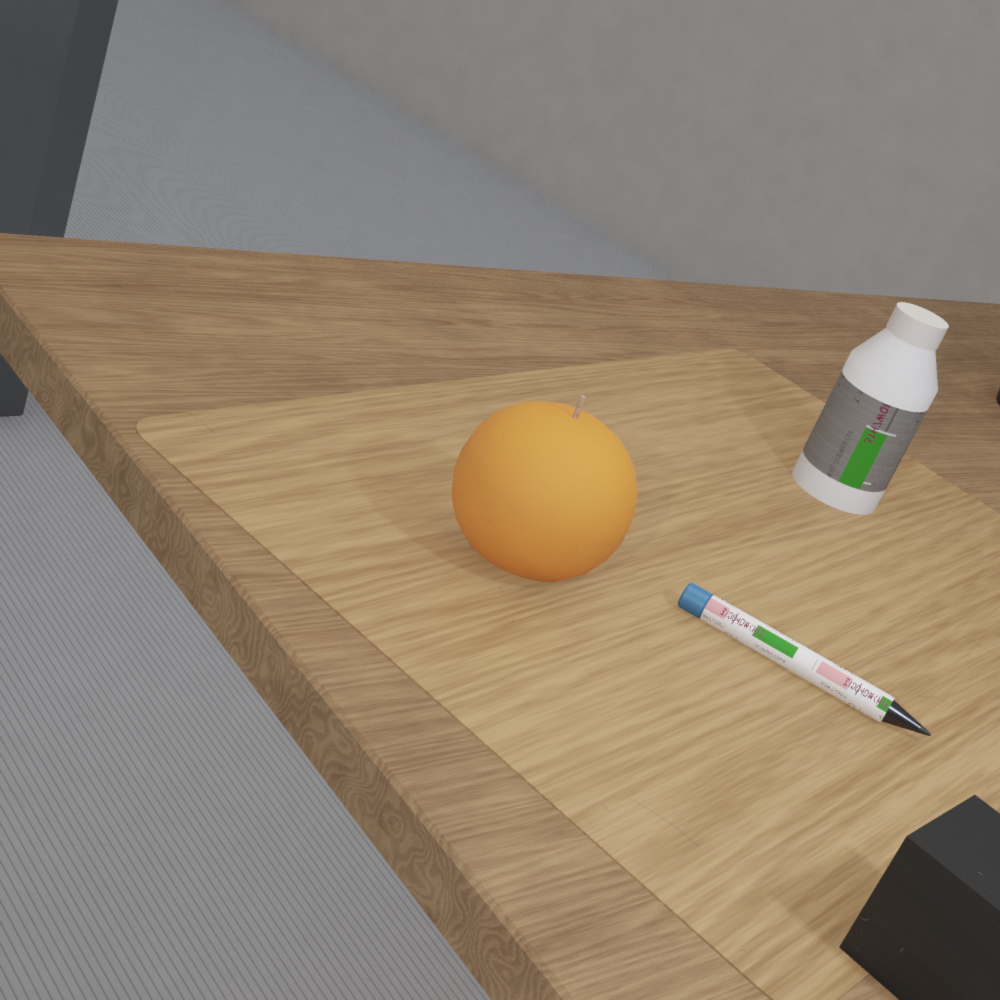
Please tell me the depth of pixel (660, 311) as seen from the camera.
Options: 2.29 metres | 1.06 metres | 1.56 metres
1.06 metres
Please tell me the depth of the marker at (796, 658) as seen from the camera.
Options: 0.36 metres | 0.67 metres
0.67 metres
Please tell me the depth of the bottle at (873, 412) as seen from the camera.
Options: 0.83 metres | 1.21 metres
0.83 metres
Please tell me the depth of pixel (438, 546) as seen from the camera.
Options: 1.47 metres | 0.67 metres
0.67 metres
Please tell me the depth of pixel (516, 559) as seen from the camera.
Options: 0.36 metres | 0.64 metres | 1.12 metres
0.64 metres
Please tell me the depth of pixel (495, 552) as seen from the camera.
Options: 2.88 metres | 1.36 metres | 0.64 metres
0.64 metres
